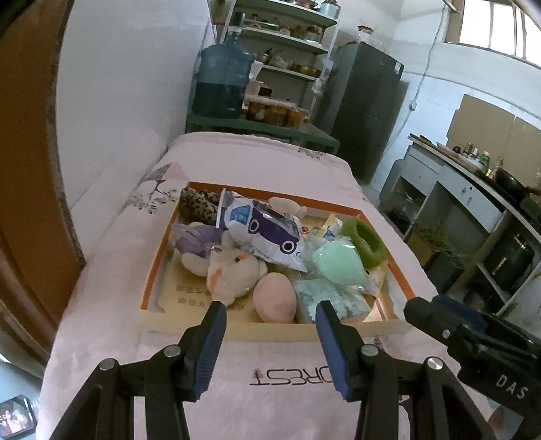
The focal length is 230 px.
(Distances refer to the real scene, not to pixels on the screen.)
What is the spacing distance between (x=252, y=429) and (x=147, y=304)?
13.2 cm

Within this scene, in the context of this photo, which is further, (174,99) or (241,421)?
(174,99)

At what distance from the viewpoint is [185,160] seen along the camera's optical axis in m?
0.491

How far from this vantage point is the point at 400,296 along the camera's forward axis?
0.259m

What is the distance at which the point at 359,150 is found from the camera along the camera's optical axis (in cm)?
223.5

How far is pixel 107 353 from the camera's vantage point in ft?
0.435

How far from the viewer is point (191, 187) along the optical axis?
333 millimetres

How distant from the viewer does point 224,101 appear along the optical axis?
40.73 inches

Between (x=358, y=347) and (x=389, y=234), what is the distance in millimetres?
416

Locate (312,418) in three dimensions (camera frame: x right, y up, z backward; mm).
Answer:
(34, -158, -131)

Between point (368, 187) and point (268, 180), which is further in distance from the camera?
point (368, 187)

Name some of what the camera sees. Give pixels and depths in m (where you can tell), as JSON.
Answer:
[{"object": "green fuzzy ring", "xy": [363, 242]}, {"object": "blue water jug", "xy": [221, 83]}, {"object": "pink egg-shaped plush", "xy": [275, 294], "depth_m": 0.193}, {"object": "pale green tissue pack", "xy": [331, 298]}, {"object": "white plush rabbit", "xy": [230, 272], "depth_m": 0.202}, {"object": "mint green soft ball", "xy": [335, 261], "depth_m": 0.216}]

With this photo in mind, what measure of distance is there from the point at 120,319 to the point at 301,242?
0.197 m

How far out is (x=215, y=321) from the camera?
0.313 feet

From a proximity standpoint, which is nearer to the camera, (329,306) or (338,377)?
(338,377)

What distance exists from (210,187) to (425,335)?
37.3 centimetres

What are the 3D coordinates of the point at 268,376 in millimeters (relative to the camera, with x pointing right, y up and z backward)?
(-2, -129, -159)

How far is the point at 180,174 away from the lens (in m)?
0.424
